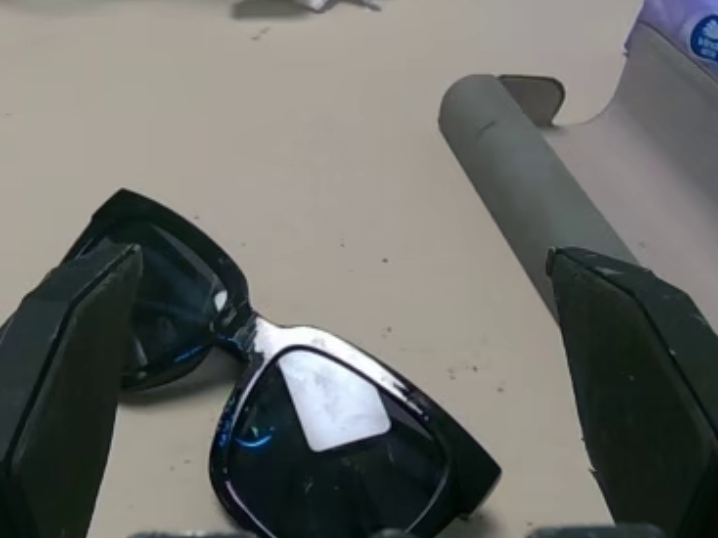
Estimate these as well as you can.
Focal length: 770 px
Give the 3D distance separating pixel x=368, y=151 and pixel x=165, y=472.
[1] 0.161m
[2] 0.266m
1
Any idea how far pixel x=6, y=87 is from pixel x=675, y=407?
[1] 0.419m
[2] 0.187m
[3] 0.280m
3
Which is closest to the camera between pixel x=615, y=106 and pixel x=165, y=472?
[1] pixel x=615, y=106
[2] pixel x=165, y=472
2
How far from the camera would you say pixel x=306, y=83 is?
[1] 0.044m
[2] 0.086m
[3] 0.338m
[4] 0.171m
3
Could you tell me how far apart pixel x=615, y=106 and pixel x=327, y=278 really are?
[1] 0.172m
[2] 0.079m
1
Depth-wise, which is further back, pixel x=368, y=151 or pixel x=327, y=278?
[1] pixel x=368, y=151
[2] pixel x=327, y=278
1
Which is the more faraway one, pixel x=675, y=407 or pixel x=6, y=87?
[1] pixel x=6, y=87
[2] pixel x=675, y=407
1
